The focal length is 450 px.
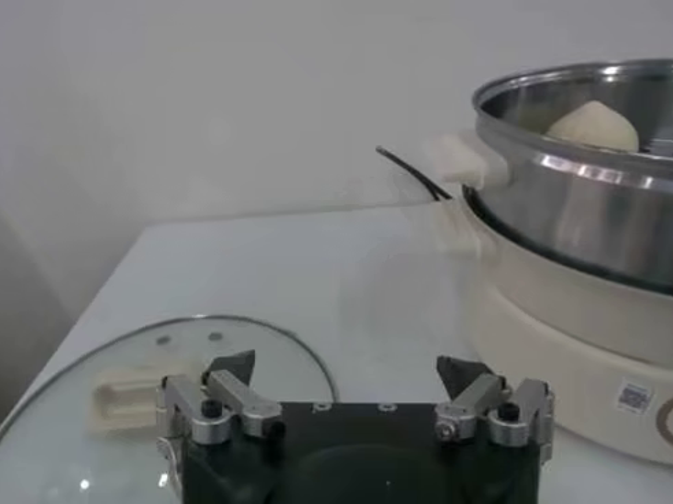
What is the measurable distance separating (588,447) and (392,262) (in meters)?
0.289

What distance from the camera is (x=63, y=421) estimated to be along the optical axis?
37.4 cm

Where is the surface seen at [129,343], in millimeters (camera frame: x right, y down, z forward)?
(-213, 94, 456)

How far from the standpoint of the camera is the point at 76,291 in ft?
2.468

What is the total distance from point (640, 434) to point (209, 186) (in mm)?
583

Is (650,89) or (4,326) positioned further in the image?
(4,326)

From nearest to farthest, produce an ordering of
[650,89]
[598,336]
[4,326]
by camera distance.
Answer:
1. [598,336]
2. [650,89]
3. [4,326]

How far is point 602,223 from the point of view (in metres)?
0.266

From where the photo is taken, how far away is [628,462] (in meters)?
0.327

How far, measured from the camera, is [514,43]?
23.34 inches

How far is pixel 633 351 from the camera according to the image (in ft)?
0.948

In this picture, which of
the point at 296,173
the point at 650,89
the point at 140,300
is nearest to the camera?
the point at 650,89

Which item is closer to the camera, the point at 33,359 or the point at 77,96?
the point at 77,96

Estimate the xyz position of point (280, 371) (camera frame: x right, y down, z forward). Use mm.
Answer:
(-53, 111, 419)

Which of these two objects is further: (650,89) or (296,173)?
(296,173)

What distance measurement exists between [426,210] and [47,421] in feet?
1.744

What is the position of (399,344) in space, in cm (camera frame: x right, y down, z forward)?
(6.1, 9.0, 44.2)

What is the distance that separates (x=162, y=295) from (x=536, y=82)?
0.456 meters

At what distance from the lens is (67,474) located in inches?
13.08

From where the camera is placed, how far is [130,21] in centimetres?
55.7

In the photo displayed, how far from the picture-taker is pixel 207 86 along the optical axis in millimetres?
601

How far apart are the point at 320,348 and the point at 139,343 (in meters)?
0.186

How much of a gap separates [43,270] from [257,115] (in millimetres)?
448
